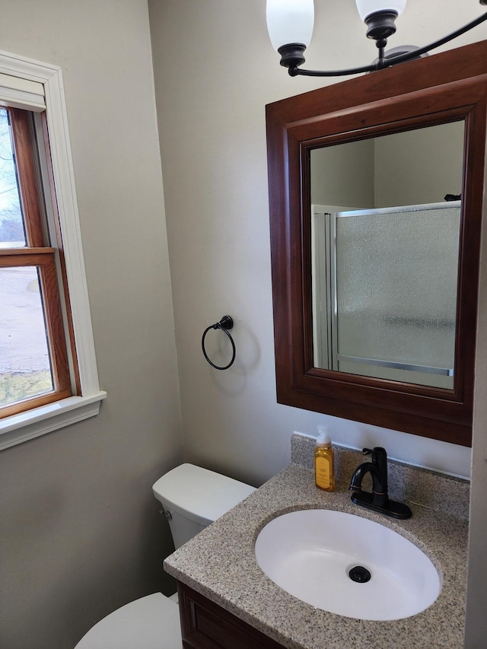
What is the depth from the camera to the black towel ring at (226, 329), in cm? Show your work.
Edges: (223, 316), (228, 369)
Real size across the view ≈ 19.3 cm
Size in the image = √((228 - 223)² + (369 - 316)²) = 53 px
Focal length ≈ 420 px
Distance from the camera = focal length · real size / size in the image = 420 · 19.3 / 53 = 152.9 cm
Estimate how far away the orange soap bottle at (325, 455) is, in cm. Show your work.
Edges: (322, 427), (324, 491)
Real size across the view ≈ 18.9 cm
Size in the image = √((324 - 322)² + (491 - 427)²) = 64 px
Distance from the camera = focal length · real size / size in the image = 420 · 18.9 / 64 = 124.0 cm
